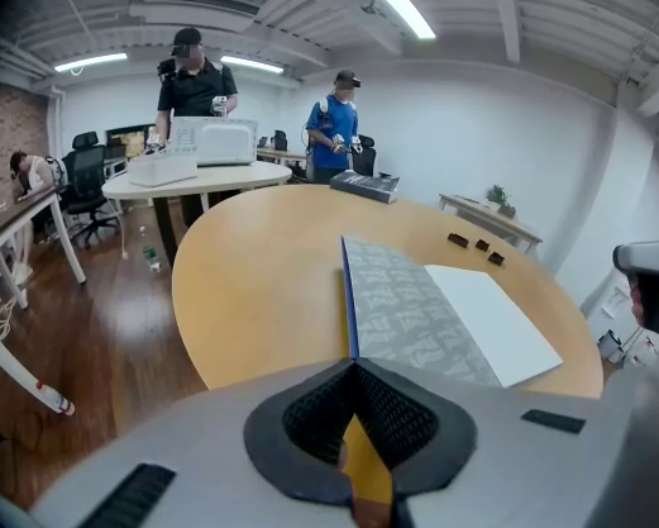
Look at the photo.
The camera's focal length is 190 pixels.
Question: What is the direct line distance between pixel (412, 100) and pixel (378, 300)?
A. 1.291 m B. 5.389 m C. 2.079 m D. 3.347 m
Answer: D

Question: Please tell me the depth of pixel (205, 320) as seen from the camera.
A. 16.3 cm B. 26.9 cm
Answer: A

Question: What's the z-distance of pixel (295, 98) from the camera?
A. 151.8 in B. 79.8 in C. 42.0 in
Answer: A

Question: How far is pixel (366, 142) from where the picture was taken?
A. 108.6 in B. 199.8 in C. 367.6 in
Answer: A

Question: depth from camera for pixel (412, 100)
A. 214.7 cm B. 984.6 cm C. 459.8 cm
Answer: A

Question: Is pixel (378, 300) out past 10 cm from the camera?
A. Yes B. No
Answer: A

